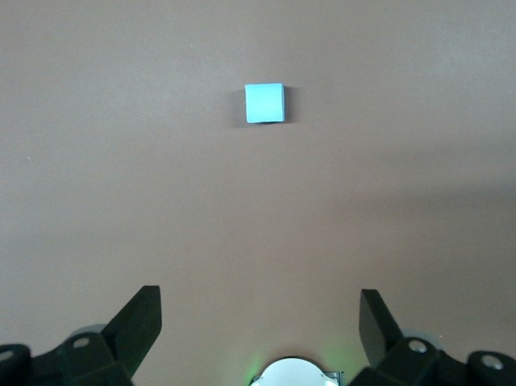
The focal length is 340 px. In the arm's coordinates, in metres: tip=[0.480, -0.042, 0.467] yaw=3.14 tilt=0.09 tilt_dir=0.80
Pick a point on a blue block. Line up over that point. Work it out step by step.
Blue block: at (264, 98)
Spot straight below the gripper: (292, 175)
Offset right in the image ≈ -0.040 m
Offset up in the image ≈ 0.135 m
Image right, in the arm's axes = (cos(yaw), sin(yaw)) = (cos(3.14), sin(3.14)) = (-1.000, 0.002)
Image up, in the arm's axes = (-sin(yaw), cos(yaw)) = (-0.002, -1.000)
Move = offset right × image right + offset up × image up = -0.040 × (-1.000, 0.002) + 0.135 × (-0.002, -1.000) = (0.040, -0.135) m
New position = tip + move = (0.480, -0.042) + (0.040, -0.135) = (0.520, -0.177) m
Distance to move = √(0.040² + (-0.135)²) = 0.141 m
Lined up before the move (within 0.02 m)? 0.141 ≥ 0.02, so no
